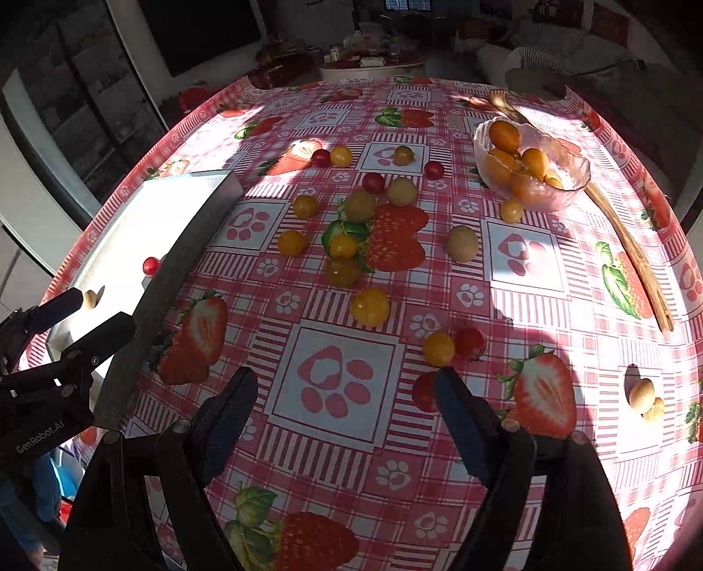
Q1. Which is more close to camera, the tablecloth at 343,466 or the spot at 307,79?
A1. tablecloth at 343,466

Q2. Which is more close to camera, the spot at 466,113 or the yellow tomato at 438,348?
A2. yellow tomato at 438,348

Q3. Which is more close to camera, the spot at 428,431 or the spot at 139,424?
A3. spot at 428,431

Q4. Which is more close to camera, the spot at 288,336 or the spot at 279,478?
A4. spot at 279,478

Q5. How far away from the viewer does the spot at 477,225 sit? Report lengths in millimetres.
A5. 201

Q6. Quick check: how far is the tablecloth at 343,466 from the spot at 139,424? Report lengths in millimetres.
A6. 172

